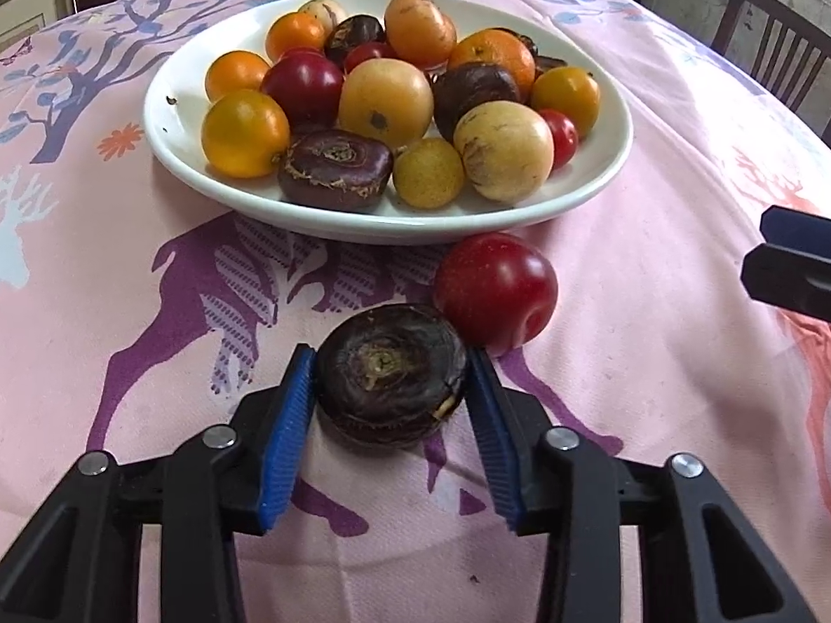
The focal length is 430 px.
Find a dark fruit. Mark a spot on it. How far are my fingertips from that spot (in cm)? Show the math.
Where the fingertips would meet: pixel (388, 362), depth ≈ 13.1 cm
Dark fruit: pixel (392, 374), depth ≈ 10.6 cm
Ahead = object depth - fingertip depth = 10.6 - 13.1 = -2.5 cm
Right of the fingertips ≈ 0.1 cm
Down from the fingertips ≈ -0.3 cm
Straight-line distance = sqrt(ahead^2 + right^2 + down^2) = sqrt((-2.5)^2 + 0.1^2 + (-0.3)^2) = 2.5 cm
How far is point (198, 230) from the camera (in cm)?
17.4
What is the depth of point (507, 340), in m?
0.13
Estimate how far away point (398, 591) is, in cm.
9.1
